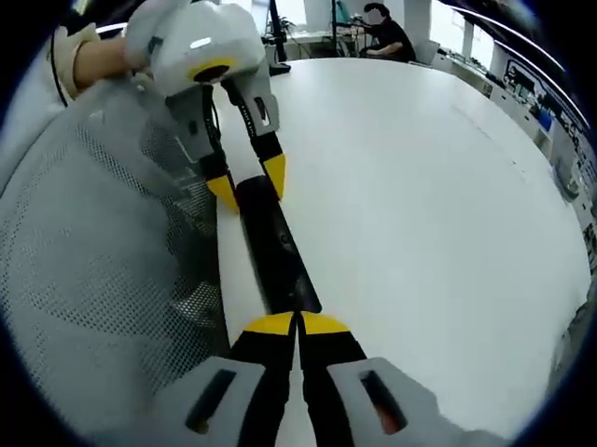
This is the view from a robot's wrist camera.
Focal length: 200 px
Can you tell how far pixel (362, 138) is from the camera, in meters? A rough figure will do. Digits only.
0.25
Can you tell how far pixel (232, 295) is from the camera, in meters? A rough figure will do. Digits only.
0.16
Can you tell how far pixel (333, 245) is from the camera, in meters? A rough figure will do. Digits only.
0.17
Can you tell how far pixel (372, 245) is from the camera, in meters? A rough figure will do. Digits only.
0.17
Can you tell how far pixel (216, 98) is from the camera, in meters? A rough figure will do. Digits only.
0.41
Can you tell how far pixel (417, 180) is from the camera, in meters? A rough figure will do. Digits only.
0.20
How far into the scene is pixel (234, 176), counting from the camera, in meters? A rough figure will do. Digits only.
0.23
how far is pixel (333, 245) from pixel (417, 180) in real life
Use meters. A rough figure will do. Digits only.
0.14
